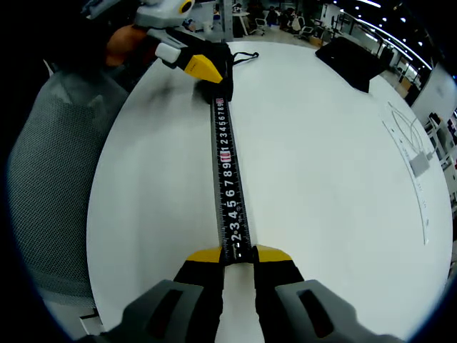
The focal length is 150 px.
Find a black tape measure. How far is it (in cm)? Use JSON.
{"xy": [232, 218], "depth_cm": 12.2}
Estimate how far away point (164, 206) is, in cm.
14.6
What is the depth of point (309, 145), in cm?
17.4
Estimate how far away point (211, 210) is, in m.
0.14
